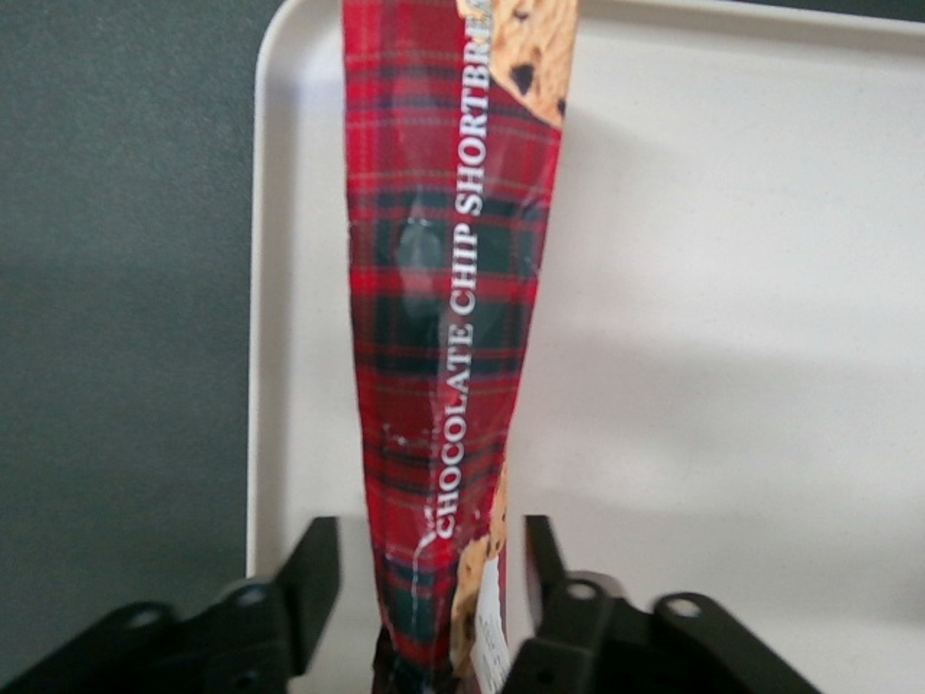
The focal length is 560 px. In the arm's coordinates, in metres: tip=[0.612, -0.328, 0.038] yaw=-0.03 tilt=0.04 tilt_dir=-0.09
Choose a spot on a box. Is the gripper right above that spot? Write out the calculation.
Box: at (448, 289)
Spot straight below the gripper: (425, 534)
Gap right in the image ≈ 0.007 m
Gap up in the image ≈ 0.074 m
Image right, in the arm's axes = (cos(yaw), sin(yaw)) = (cos(-0.03), sin(-0.03)) = (1.000, -0.030)
Image up, in the arm's axes = (-sin(yaw), cos(yaw)) = (0.030, 1.000)
Move = gap right × image right + gap up × image up = 0.007 × (1.000, -0.030) + 0.074 × (0.030, 1.000) = (0.009, 0.074) m
Goal = tip + move = (0.612, -0.328) + (0.009, 0.074) = (0.621, -0.254) m
Length of the move = √(0.009² + 0.074²) = 0.075 m
Lined up (within 0.02 m)? 0.075 ≥ 0.02, so no
